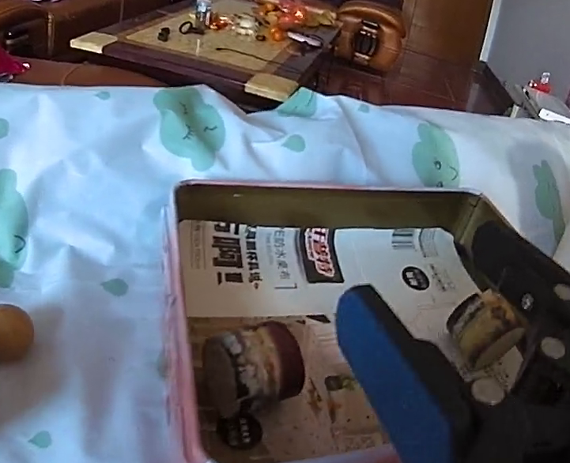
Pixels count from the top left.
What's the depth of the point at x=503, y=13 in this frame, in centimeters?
375.9
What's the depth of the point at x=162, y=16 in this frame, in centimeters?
186.1
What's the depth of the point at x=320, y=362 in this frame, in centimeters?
22.7
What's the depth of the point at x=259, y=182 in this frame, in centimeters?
25.1
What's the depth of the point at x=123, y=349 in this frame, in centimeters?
20.3
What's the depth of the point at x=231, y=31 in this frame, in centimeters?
183.1
